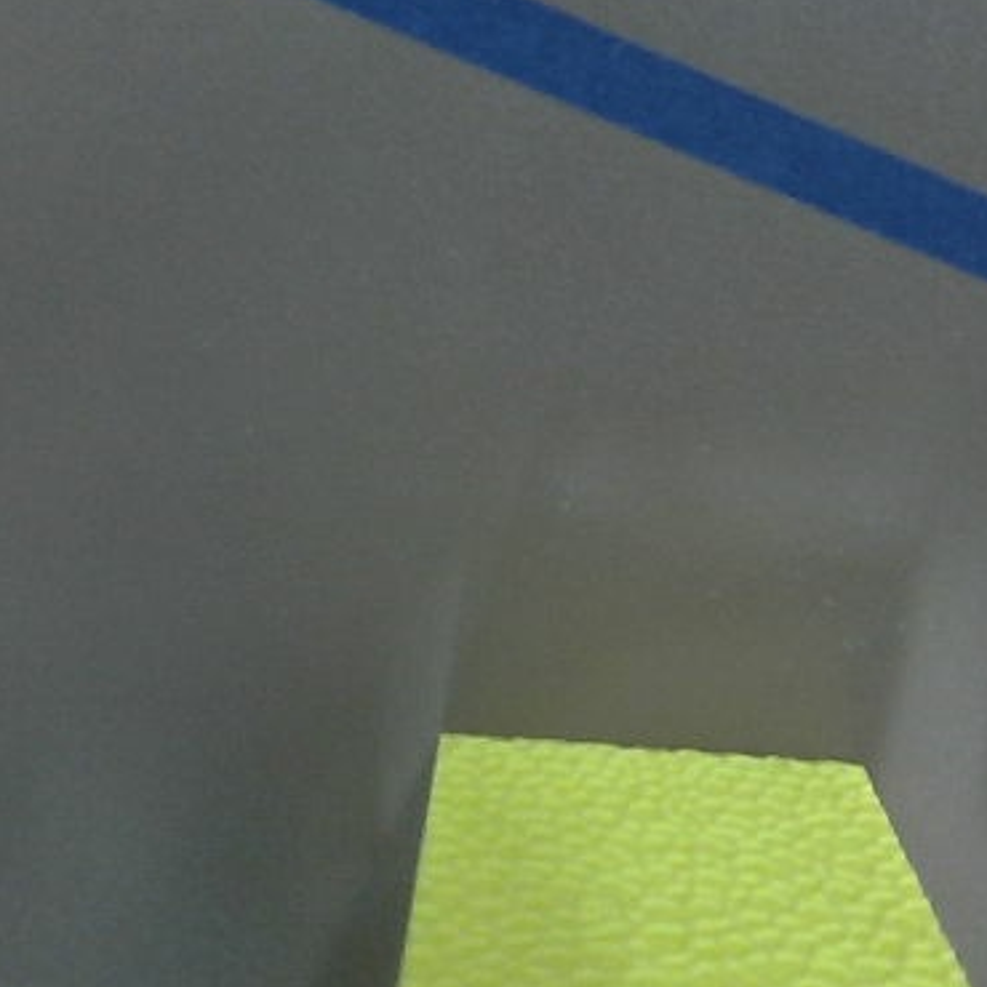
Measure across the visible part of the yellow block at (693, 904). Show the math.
Physical span: about 6.0 cm
Opposite edges: (414, 904), (926, 904)
Span in the image = 926 - 414 = 512 px
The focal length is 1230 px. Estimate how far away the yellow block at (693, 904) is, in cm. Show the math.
Distance = focal length * physical span / span in the image = 1230 * 6.0 / 512 = 14.4 cm
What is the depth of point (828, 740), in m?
0.177
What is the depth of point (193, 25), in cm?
15.0
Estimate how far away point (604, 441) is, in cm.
16.5
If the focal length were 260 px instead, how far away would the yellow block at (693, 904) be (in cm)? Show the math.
Distance = focal length * physical span / span in the image = 260 * 6.0 / 512 = 3.0 cm
